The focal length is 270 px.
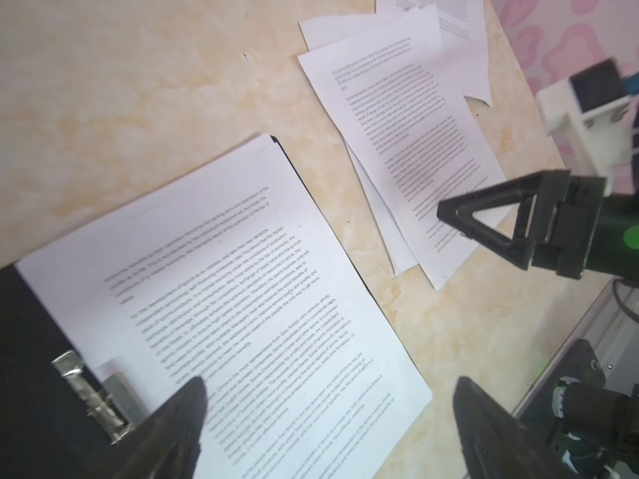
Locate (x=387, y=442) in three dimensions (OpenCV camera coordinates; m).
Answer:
(0.068, 0.189, 0.266)

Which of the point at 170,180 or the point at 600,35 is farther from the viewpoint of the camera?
the point at 600,35

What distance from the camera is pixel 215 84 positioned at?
0.887ft

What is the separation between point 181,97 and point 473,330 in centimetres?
40.2

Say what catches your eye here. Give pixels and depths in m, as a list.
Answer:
- metal clip (90, 398): 0.198 m

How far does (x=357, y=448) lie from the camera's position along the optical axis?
25.5 cm

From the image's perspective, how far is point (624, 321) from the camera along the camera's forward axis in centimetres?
44.2

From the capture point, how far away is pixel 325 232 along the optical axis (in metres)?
0.279

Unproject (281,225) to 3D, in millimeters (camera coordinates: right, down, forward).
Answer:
(-37, -13, 265)

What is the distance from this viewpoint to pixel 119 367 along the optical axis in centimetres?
20.6

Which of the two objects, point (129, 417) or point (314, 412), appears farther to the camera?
point (314, 412)

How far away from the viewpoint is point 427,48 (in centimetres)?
38.2

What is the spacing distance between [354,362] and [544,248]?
0.608 feet

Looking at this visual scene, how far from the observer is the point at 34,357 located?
193 mm

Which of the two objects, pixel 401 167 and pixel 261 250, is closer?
pixel 261 250

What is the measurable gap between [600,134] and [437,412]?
280 mm

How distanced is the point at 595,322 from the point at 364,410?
0.431 metres

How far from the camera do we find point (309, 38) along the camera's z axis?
31.6 centimetres
